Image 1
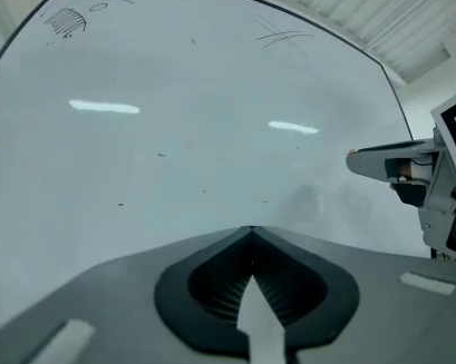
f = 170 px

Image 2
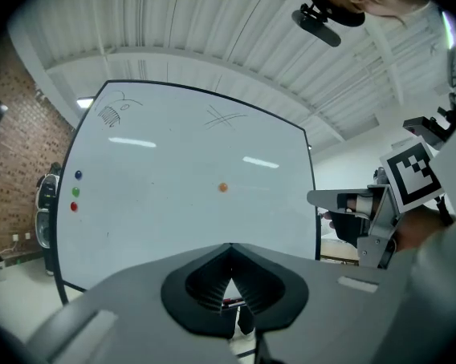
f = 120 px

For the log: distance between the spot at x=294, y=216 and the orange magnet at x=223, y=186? 381 millimeters
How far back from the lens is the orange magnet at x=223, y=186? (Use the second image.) 438 millimeters
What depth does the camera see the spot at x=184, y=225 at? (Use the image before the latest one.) 196 millimeters
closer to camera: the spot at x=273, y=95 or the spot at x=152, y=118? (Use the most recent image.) the spot at x=152, y=118
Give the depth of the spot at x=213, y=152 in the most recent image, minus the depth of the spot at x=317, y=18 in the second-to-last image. -655 millimeters
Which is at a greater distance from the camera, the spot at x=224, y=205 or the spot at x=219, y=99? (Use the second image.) the spot at x=219, y=99
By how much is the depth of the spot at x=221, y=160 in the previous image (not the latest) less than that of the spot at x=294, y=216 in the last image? 311 millimeters
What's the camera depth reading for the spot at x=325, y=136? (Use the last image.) 2659 millimeters
